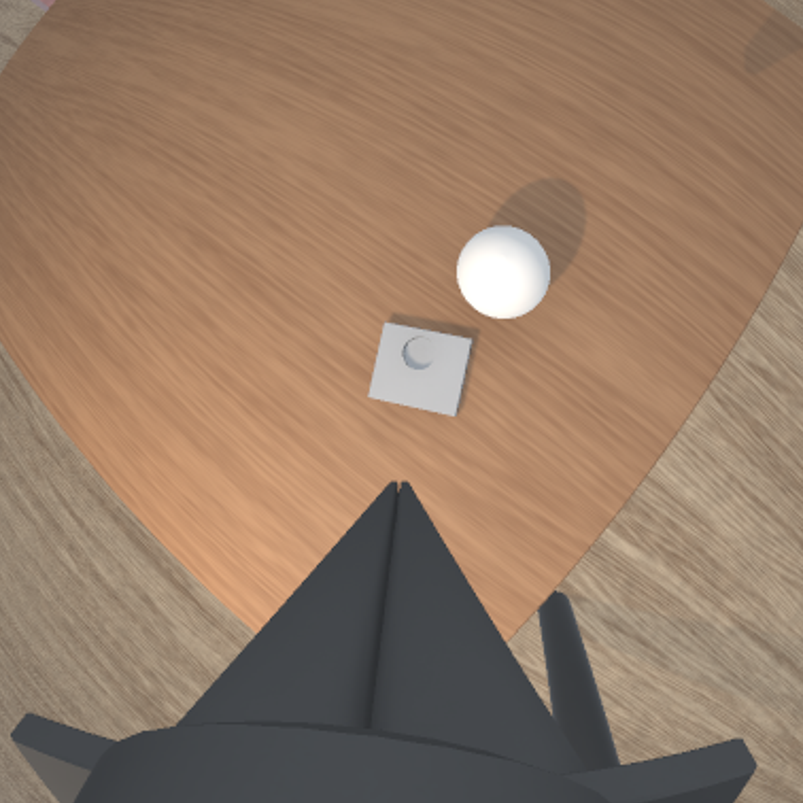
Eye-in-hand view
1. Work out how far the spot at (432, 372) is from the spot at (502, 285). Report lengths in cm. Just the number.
9.1
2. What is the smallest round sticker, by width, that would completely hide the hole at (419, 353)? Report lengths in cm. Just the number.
2.5
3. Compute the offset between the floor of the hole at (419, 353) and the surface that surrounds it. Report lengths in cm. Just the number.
0.6
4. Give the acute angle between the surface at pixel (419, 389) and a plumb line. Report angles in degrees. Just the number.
90
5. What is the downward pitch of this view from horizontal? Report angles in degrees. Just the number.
78
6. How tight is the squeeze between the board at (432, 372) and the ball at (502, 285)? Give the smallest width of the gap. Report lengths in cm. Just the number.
2.3
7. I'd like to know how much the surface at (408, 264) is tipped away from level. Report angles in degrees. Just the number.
0
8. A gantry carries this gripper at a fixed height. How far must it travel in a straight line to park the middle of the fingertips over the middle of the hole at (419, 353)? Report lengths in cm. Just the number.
7.7
